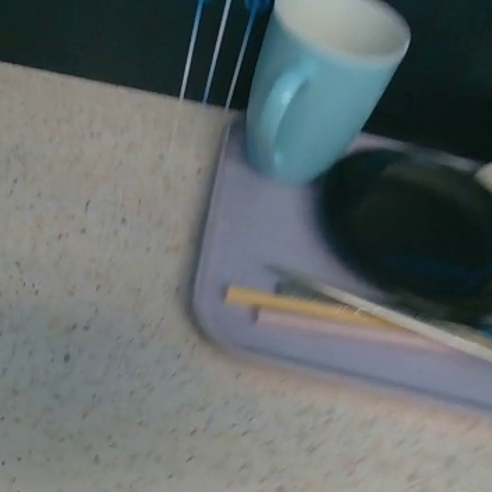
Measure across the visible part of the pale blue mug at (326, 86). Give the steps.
Physical size ≈ 7.6 cm
Edge pixels: (257, 67), (376, 101)
Size in pixels = √((376 − 257)² + (101 − 67)²) = 124 px
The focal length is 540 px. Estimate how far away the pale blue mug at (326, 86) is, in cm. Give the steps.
Depth = focal length × physical size / size in pixels = 540 × 7.6 / 124 = 33.1 cm
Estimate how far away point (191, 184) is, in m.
0.373
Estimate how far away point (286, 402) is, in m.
0.292
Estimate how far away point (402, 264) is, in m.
0.345
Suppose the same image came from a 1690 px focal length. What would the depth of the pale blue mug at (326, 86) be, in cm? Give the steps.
Depth = focal length × physical size / size in pixels = 1690 × 7.6 / 124 = 103.6 cm
